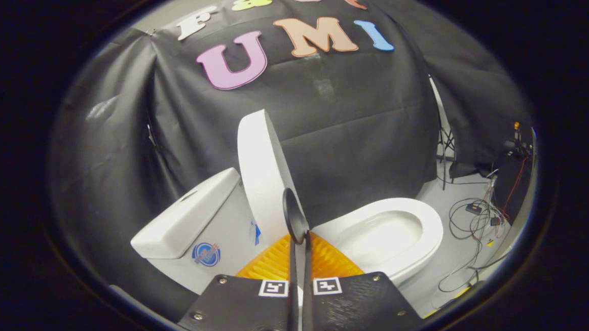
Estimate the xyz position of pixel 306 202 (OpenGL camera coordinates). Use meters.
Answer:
(0.059, -0.202, -0.777)

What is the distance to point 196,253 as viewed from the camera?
14.5cm

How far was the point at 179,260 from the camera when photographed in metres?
0.115

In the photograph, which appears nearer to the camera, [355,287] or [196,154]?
[355,287]

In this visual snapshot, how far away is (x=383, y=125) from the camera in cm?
70.2

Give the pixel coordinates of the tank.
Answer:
[188, 216]

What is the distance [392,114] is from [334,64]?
0.393 meters

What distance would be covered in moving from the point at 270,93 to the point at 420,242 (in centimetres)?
78.4

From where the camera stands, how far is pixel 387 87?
0.654 m

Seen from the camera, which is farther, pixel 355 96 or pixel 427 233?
pixel 355 96

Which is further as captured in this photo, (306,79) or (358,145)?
(358,145)

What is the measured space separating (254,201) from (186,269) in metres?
0.127

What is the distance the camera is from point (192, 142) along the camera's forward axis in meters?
0.635

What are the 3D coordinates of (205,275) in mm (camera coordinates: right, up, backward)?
(-109, -147, -133)

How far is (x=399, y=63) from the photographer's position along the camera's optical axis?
0.612 meters

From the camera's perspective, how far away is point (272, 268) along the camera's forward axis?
0.083m

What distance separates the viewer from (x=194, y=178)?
2.006 feet

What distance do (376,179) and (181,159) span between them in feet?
3.034

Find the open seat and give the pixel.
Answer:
(401, 232)
